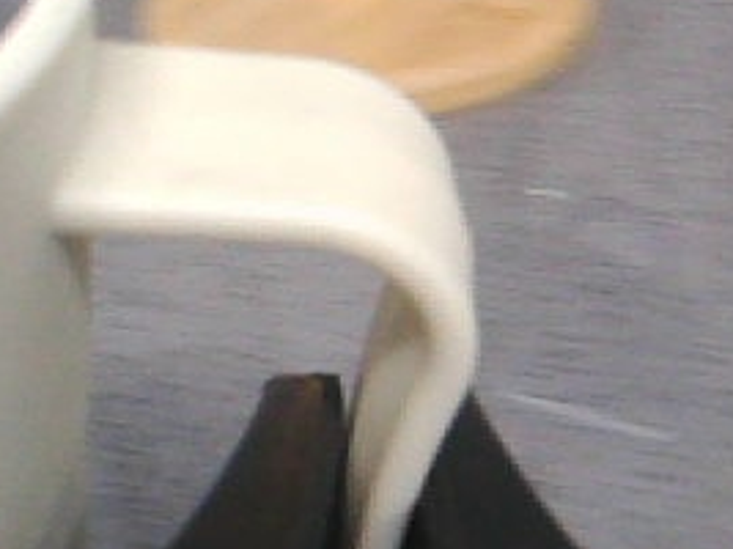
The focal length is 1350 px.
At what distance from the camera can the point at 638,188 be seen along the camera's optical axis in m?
0.318

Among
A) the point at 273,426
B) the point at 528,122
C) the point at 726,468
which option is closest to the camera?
the point at 273,426

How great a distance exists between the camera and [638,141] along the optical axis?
335 millimetres

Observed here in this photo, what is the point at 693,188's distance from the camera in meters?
0.316

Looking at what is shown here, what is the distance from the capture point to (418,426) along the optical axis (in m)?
0.093

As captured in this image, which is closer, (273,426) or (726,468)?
(273,426)

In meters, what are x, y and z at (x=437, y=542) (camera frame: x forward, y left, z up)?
(0.090, -0.005, -0.017)

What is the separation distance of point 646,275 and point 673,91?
83 millimetres

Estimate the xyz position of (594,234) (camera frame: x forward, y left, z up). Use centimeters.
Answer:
(30.4, -5.1, 0.9)

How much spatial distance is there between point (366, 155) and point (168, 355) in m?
0.199

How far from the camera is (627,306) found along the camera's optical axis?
28.3 cm

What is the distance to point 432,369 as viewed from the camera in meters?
0.090

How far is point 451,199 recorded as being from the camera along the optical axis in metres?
0.093

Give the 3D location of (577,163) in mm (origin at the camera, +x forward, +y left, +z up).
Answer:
(329, -52, 27)

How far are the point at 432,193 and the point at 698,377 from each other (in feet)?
0.607

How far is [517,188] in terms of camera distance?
322mm

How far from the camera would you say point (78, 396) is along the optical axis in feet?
0.323

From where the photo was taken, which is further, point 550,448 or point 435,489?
point 550,448

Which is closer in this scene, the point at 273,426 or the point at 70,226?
the point at 70,226

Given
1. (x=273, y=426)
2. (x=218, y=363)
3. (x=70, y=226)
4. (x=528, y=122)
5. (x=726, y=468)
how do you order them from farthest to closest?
(x=528, y=122)
(x=218, y=363)
(x=726, y=468)
(x=273, y=426)
(x=70, y=226)

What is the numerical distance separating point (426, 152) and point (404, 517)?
0.084ft

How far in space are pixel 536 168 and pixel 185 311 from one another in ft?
0.308
